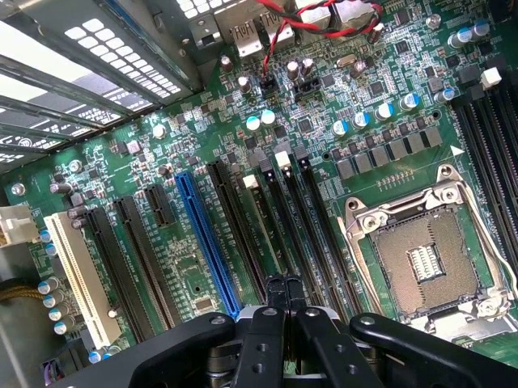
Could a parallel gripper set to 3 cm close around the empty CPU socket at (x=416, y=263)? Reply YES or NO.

NO

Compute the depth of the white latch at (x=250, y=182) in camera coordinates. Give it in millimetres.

170 mm

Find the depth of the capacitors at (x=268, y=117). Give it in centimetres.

17.9 cm

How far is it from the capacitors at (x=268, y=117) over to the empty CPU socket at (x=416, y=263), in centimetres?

12.1 cm

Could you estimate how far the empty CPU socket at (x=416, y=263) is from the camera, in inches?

7.3 in

